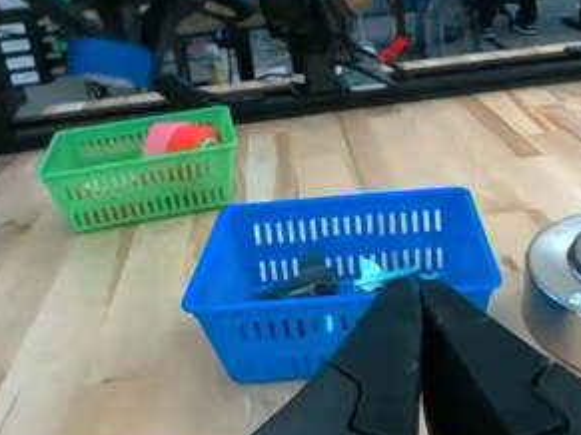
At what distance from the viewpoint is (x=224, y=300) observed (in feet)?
1.221

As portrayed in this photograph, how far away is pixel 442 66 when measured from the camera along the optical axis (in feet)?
2.631

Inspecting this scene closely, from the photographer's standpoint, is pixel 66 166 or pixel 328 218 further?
pixel 66 166

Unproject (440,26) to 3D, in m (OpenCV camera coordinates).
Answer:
(0.898, -1.138, 3.767)

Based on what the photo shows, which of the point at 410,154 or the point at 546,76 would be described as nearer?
the point at 410,154

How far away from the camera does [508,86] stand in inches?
29.44

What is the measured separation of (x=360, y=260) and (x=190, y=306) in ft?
0.409

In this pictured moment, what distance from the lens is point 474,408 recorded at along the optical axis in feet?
0.237

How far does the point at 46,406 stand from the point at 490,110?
1.722 feet

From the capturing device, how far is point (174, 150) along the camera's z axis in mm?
562

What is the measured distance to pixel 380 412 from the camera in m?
0.064

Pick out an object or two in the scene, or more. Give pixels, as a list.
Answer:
- blue bin [340,280]

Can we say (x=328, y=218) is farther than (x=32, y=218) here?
No

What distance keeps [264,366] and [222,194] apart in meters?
0.231

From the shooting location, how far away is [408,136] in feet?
2.118

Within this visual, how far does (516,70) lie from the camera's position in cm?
76.3

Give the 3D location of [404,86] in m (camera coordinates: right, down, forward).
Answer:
(0.135, -0.153, 0.746)

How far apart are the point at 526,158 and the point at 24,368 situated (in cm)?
42.3
